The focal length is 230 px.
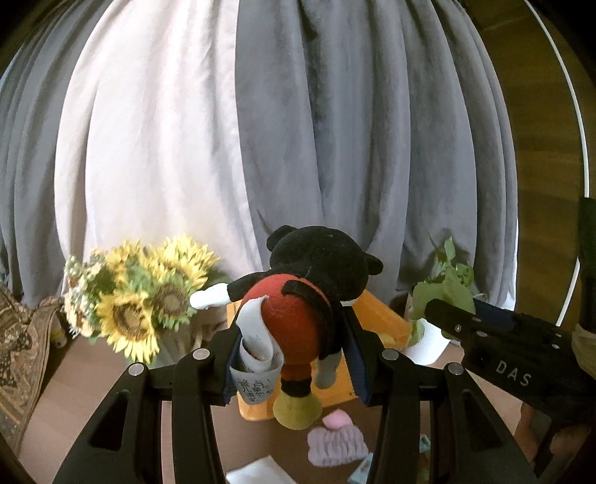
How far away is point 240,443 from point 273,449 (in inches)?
2.01

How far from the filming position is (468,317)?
0.369 ft

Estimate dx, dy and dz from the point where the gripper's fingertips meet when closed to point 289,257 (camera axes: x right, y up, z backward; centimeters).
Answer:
(-0.3, 3.3, -0.2)

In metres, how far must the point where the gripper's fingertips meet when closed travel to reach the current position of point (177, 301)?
0.197

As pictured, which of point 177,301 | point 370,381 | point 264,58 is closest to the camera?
point 370,381

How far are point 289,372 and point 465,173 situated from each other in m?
0.526

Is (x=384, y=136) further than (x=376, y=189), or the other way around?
(x=376, y=189)

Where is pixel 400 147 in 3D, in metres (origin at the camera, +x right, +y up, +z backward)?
(0.201, 0.201, -0.371)

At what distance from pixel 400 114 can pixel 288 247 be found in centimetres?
39.8

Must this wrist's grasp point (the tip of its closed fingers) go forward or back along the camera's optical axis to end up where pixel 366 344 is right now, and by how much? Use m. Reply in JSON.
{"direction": "back", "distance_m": 0.048}

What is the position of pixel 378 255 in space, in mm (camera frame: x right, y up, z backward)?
(173, -5, -453)

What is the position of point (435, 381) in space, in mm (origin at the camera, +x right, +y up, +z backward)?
(50, -46, -61)

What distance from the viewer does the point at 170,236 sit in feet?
1.358

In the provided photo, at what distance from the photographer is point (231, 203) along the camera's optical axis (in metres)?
0.430

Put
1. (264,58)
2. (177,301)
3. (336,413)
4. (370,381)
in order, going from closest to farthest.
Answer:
(370,381) → (177,301) → (336,413) → (264,58)

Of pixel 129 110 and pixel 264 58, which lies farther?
pixel 264 58

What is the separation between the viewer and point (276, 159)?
39.7cm

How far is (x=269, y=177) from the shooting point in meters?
0.418

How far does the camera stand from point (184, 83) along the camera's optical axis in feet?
0.977

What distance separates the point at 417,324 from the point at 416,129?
0.430 m

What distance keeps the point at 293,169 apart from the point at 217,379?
14.90 inches

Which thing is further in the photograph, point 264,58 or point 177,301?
point 264,58

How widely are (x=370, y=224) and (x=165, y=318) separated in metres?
0.416

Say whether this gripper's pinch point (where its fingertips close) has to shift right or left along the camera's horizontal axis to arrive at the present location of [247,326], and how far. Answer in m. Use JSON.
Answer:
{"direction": "left", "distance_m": 0.018}

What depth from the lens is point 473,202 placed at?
0.397m

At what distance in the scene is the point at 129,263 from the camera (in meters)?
0.252

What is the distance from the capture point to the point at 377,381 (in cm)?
6.6
